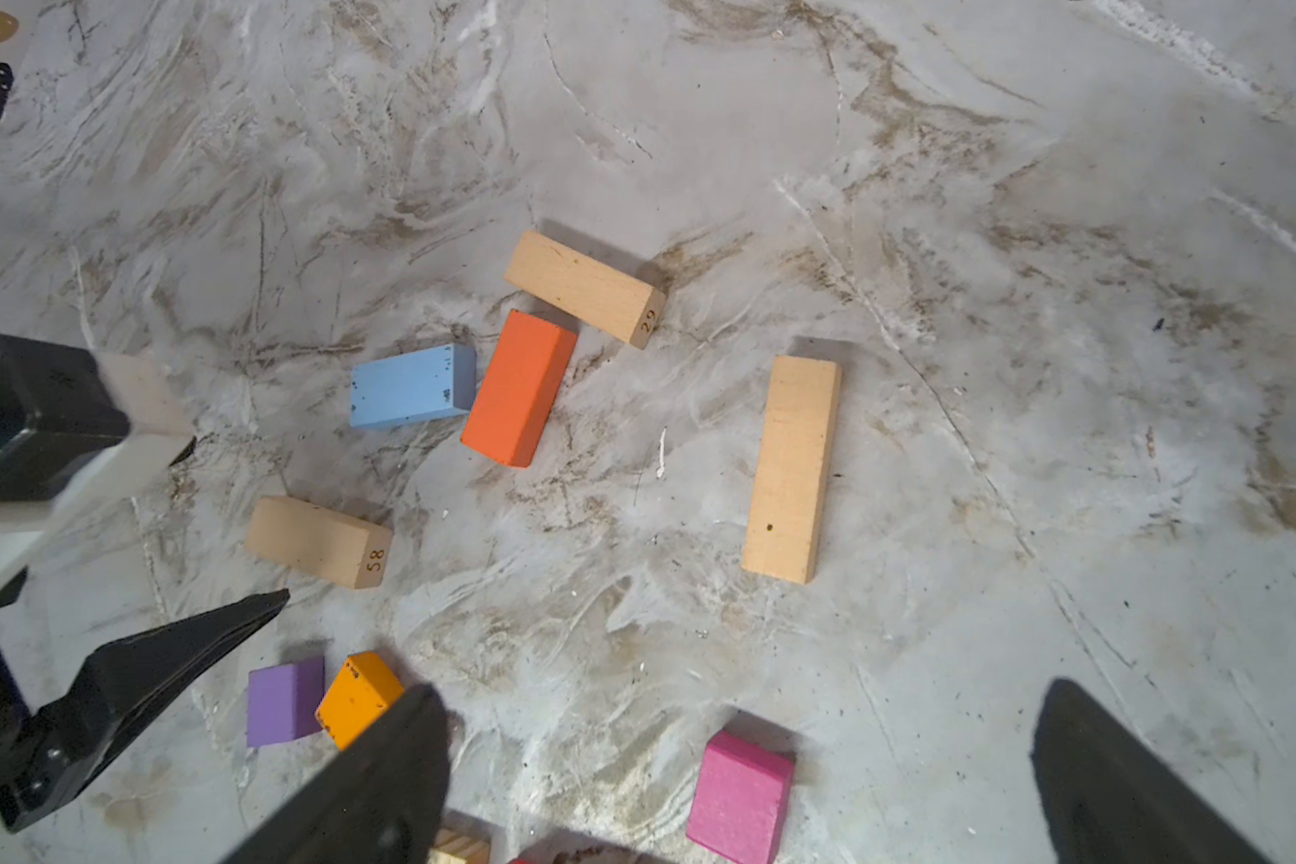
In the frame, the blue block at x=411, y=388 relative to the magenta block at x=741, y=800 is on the left.
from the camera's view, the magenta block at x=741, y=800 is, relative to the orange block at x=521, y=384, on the right.
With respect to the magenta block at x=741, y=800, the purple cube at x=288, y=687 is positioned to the left in the frame.
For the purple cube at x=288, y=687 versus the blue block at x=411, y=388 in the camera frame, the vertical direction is down.
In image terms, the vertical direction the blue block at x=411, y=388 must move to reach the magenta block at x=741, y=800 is down.
